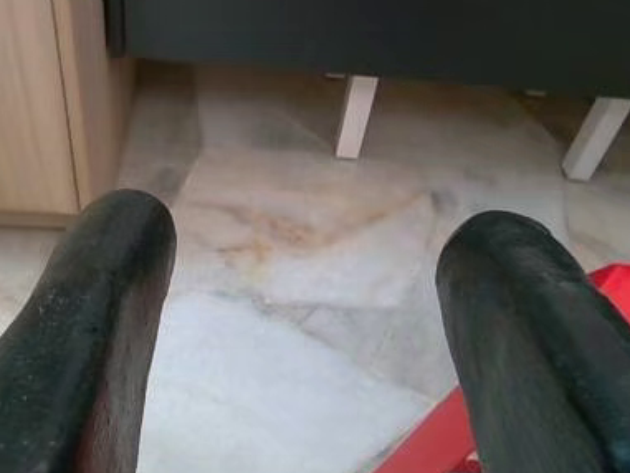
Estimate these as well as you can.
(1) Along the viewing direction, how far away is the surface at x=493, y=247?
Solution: 0.098 m.
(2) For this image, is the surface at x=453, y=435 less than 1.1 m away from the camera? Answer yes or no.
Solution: Yes.
